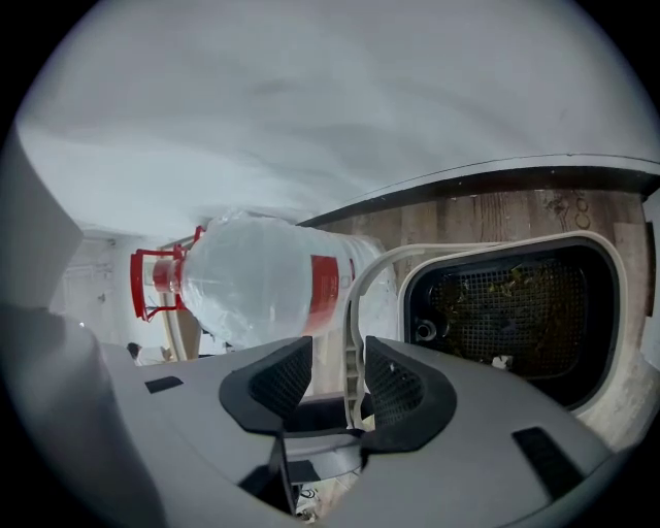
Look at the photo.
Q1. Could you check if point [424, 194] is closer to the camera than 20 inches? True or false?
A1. True

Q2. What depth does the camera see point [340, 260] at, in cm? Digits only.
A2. 31.2

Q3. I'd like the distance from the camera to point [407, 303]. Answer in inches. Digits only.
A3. 7.1

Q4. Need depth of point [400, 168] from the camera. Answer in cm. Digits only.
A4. 24.5

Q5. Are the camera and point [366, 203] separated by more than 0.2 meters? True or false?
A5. True

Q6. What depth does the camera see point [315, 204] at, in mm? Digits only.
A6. 482

